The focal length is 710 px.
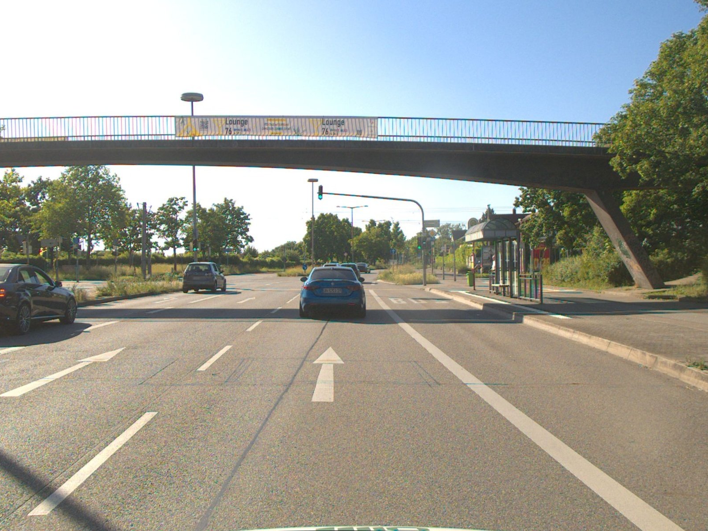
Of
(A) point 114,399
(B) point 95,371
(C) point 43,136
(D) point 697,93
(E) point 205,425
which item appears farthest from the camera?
(C) point 43,136

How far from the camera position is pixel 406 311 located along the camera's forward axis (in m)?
22.2

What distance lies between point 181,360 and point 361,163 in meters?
18.8

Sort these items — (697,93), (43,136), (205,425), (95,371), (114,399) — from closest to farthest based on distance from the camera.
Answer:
(205,425) < (114,399) < (95,371) < (697,93) < (43,136)

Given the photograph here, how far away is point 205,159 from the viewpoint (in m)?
29.2

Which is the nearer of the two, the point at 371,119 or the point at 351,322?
the point at 351,322

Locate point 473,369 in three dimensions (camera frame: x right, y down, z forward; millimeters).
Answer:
(1769, 1468, 10662)

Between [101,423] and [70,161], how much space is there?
24.4 meters

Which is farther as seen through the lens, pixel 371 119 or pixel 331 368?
pixel 371 119

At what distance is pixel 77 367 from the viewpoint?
1086cm

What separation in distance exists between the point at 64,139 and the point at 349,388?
88.8 feet

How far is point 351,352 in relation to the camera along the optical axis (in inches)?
491

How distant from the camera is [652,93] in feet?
78.7

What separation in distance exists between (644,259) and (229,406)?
25359 millimetres

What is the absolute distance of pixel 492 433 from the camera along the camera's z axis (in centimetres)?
671

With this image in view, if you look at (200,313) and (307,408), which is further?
(200,313)

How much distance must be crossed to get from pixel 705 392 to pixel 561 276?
3193 centimetres

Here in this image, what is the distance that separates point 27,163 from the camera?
2892 cm

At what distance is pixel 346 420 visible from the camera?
285 inches

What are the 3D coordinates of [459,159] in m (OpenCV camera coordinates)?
(4.33, -4.13, 29.37)

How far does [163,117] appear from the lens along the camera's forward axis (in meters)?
27.8

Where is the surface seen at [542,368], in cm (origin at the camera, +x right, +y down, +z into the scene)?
(275, 143, 1054)

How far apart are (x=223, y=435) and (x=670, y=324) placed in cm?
1166
